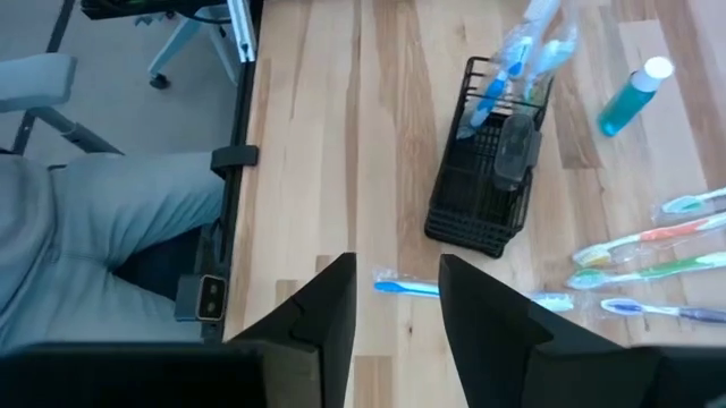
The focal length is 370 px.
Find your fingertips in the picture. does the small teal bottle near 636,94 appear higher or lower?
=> Higher.
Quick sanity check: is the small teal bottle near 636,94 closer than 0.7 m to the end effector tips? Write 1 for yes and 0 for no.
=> 1
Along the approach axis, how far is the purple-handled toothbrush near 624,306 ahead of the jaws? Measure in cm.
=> Approx. 18.5 cm.
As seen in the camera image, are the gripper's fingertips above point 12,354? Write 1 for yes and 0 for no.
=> 1.
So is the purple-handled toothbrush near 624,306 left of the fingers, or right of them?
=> Right.
